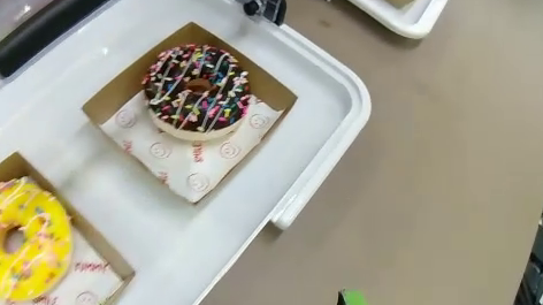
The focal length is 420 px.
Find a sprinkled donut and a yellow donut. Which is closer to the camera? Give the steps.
Sprinkled donut: pixel (194, 84), depth ≈ 34.5 cm
Yellow donut: pixel (23, 274), depth ≈ 27.4 cm
Depths: 27.4 < 34.5
Closer to the camera: yellow donut
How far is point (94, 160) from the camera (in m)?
0.35
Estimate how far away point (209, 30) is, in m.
0.42
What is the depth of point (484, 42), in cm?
49.1
